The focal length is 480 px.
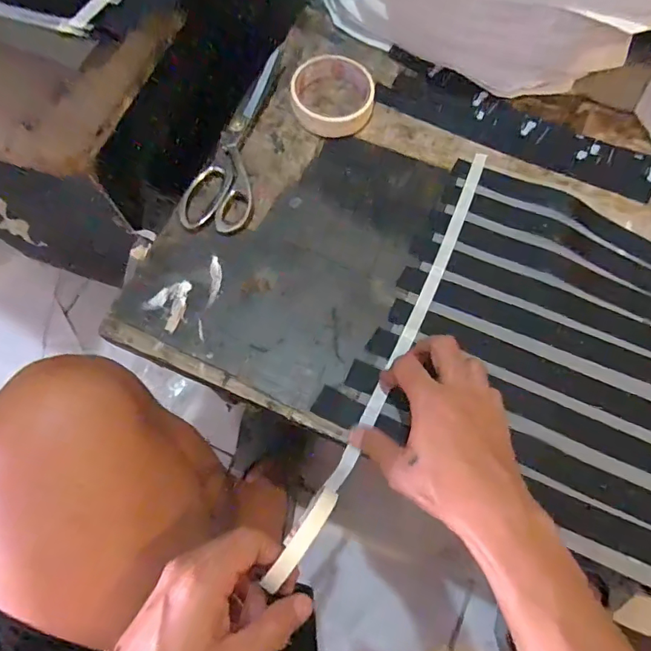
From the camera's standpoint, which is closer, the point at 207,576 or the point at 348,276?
the point at 207,576

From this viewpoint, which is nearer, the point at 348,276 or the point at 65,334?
the point at 348,276

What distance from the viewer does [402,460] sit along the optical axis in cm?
33.3

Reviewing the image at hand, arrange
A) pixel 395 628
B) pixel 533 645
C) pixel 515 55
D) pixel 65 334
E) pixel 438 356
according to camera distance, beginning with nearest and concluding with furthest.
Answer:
pixel 533 645 → pixel 438 356 → pixel 515 55 → pixel 395 628 → pixel 65 334

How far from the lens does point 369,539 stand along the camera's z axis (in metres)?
0.698

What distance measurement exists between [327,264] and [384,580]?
0.491 m

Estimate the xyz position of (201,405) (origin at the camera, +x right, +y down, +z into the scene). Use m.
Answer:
(-0.194, 0.126, 0.747)

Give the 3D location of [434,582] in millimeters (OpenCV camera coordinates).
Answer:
(154, 364, 673)

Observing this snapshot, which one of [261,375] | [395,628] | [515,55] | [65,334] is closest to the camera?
[261,375]

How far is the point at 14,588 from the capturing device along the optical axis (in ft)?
1.012

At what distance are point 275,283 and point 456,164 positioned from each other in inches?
9.28

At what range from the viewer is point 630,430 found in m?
0.406

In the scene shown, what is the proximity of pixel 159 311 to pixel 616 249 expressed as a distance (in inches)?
17.36

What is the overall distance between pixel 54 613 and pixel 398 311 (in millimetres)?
341

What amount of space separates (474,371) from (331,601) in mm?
482

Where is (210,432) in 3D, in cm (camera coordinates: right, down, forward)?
(-18.0, 16.8, 74.5)

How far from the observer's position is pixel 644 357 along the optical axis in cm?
42.9

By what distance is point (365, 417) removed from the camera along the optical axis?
401mm

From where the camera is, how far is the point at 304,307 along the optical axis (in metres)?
0.432

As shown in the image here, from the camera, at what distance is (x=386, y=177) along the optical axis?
19.41 inches

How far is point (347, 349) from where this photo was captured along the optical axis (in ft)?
1.380

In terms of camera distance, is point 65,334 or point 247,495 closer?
point 247,495

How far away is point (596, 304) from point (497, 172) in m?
0.168
